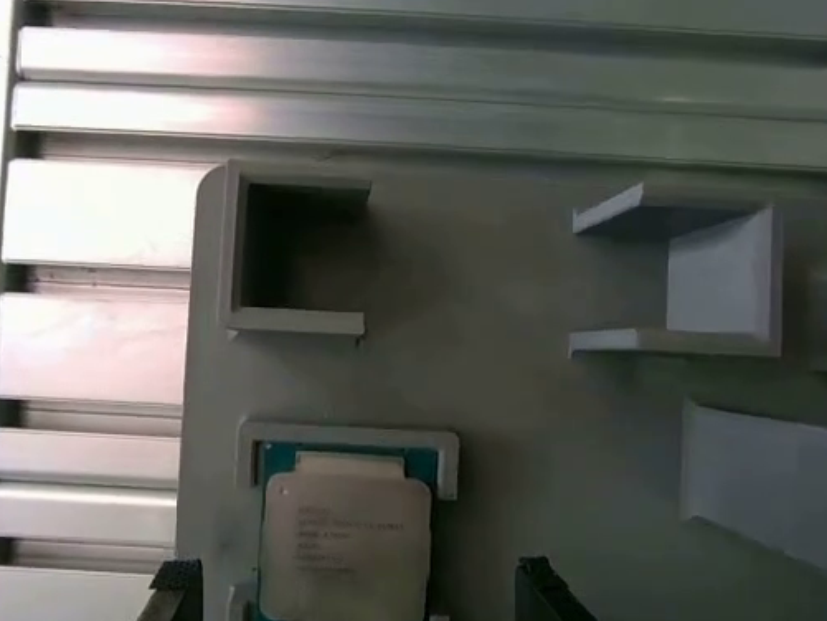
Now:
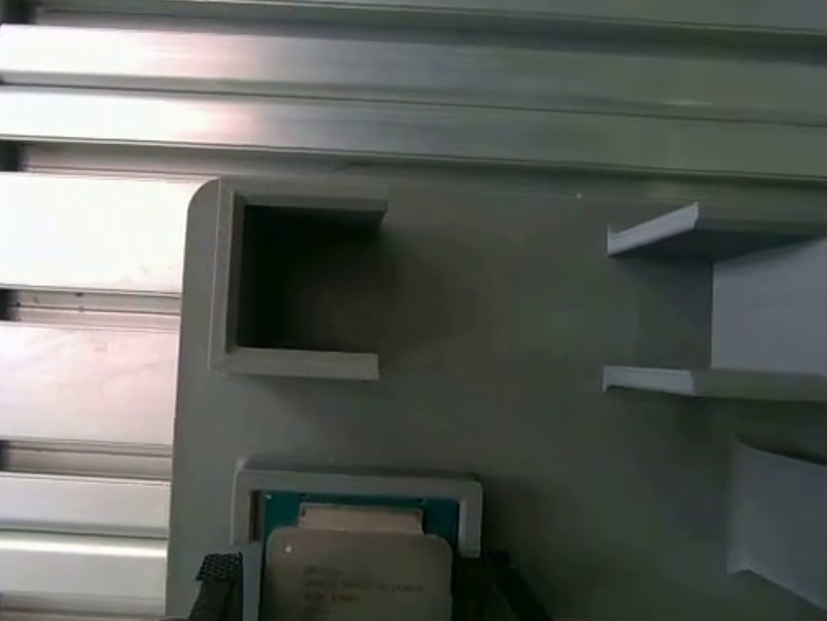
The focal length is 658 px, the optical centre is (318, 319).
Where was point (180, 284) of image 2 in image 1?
[190, 256]
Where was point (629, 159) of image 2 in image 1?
[593, 148]
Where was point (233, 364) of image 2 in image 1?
[238, 320]
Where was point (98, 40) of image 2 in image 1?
[113, 40]
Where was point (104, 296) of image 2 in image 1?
[118, 271]
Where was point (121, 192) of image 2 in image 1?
[134, 177]
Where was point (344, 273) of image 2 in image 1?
[335, 249]
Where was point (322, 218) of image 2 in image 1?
[315, 196]
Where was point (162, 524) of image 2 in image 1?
[172, 476]
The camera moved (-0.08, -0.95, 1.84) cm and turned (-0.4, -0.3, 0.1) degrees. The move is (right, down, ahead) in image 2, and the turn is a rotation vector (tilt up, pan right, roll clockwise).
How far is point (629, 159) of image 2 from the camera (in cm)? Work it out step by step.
Match in image 1: (593, 148)
Lens distortion: small
With the camera's turn undone = (593, 148) rotated by (0.4, 0.3, -0.1) degrees = (597, 142)
Shift in x = 597 - 629 = -32 px
Pixels from centre = 597 - 318 = 279 px
Depth = (focal length · move right - pixels from centre · move ahead) / shift = (658 · (-0.08) - 279 · 1.84) / (-32) = (-52.64 - 513.36) / (-32) = -566 / (-32) = 17.7 cm
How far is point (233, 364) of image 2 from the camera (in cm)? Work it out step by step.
Match in image 1: (238, 320)
Lens distortion: small
With the camera's turn undone = (238, 320) rotated by (0.4, 0.3, -0.1) degrees = (241, 316)
Shift in y = 316 - 364 = -48 px
Pixels from centre = 316 - 319 = -3 px
Depth = (focal length · move down - pixels from centre · move ahead) / shift = (658 · (-0.95) - (-3) · 1.84) / (-48) = (-625.1 - (-5.52)) / (-48) = -619.58 / (-48) = 12.9 cm
